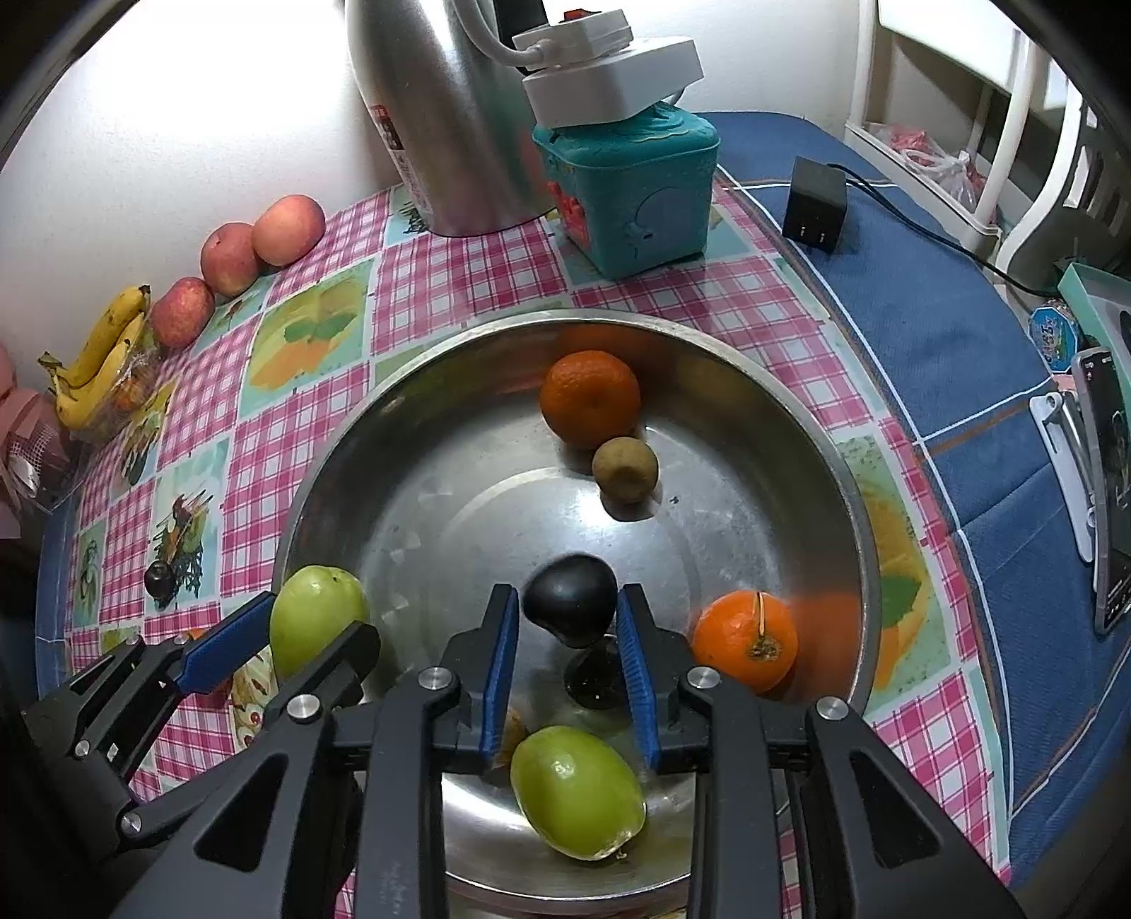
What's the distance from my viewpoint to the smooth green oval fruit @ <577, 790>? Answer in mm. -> 108 mm
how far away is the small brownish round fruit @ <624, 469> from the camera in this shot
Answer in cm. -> 15.6 cm
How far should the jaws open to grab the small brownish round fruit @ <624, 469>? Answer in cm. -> 2.4 cm
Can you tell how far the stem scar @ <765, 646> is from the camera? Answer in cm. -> 11.8 cm
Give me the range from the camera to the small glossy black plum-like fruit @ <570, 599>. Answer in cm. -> 11.3 cm
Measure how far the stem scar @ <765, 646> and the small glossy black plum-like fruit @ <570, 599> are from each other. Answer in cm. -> 6.4 cm
